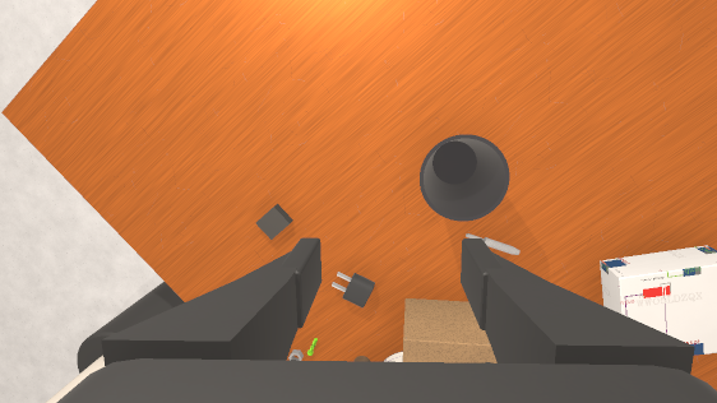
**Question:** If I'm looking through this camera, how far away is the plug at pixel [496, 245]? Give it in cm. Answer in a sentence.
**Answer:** The camera is separated from the plug at pixel [496, 245] by 37.8 cm.

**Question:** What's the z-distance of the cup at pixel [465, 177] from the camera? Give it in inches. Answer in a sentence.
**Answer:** The z-distance from the camera to the cup at pixel [465, 177] is 14.5 in.

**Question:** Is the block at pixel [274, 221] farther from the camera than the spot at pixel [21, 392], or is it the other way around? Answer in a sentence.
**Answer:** When the block at pixel [274, 221] and the spot at pixel [21, 392] are compared by camera distance, the farther is the spot at pixel [21, 392].

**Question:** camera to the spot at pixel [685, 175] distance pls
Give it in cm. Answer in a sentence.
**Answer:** Measured from the camera, the spot at pixel [685, 175] is 34.5 cm away.

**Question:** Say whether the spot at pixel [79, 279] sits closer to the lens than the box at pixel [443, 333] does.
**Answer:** no

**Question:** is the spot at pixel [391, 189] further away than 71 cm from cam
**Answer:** no

